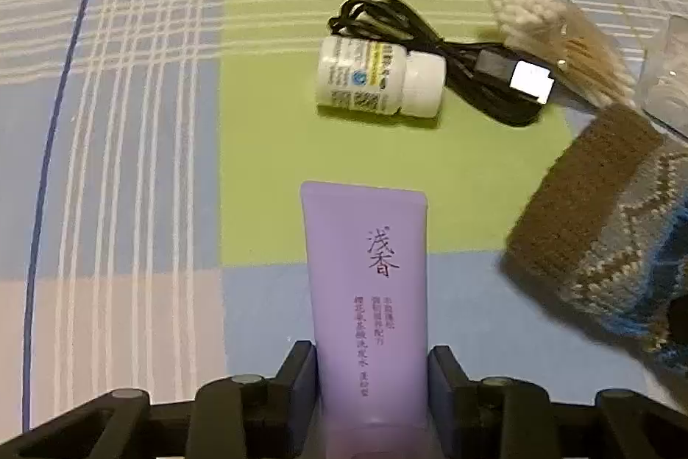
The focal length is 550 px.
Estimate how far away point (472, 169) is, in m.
0.213
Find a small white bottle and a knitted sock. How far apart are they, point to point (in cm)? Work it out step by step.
Small white bottle: pixel (358, 76), depth ≈ 19.6 cm
Knitted sock: pixel (632, 222), depth ≈ 16.4 cm
Gap across the image ≈ 10.4 cm
Depth gap = 19.6 − 16.4 = 3.2 cm
Distance = √(gap across the image² + depth gap²) = √(10.4² + 3.2²) = 10.9 cm
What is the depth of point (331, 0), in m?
0.244
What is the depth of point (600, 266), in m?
0.163
